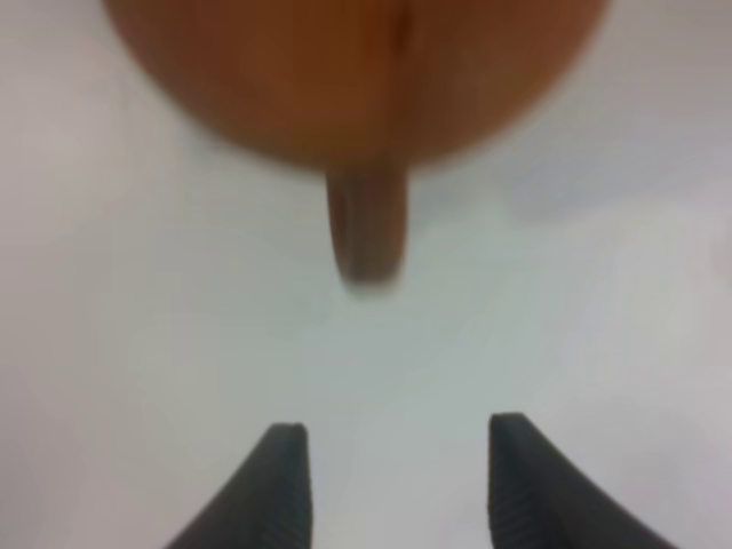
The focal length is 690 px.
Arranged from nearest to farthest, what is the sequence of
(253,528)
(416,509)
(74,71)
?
(253,528) → (74,71) → (416,509)

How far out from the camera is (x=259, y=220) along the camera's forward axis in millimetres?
179

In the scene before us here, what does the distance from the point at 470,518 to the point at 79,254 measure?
0.15 meters

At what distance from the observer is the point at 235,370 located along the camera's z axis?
7.84 inches

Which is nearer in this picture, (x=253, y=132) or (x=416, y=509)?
(x=253, y=132)

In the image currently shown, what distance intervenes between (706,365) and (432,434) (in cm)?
8.6

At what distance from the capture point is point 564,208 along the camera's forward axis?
184mm

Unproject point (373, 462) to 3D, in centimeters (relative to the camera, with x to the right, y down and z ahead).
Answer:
(0.3, 5.8, 22.0)

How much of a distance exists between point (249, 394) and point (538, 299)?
88mm

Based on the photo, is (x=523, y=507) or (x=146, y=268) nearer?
(x=523, y=507)

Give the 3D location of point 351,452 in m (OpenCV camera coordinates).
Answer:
(-0.004, 0.054, 0.217)

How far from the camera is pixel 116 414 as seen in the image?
0.664 ft

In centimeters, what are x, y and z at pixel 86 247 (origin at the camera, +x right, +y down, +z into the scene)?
(-7.1, -0.8, 17.8)

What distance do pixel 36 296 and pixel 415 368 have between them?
0.11 m

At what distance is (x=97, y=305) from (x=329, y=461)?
85 millimetres

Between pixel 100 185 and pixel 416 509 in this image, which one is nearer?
pixel 100 185

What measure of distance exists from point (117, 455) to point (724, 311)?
7.31 inches

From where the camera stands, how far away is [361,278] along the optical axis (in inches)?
7.44

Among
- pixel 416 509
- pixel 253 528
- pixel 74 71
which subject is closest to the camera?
pixel 253 528

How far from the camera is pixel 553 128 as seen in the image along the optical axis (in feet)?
0.57

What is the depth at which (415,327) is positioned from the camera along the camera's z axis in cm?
19.7

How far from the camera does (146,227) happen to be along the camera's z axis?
177 millimetres

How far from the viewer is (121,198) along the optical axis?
0.17 m
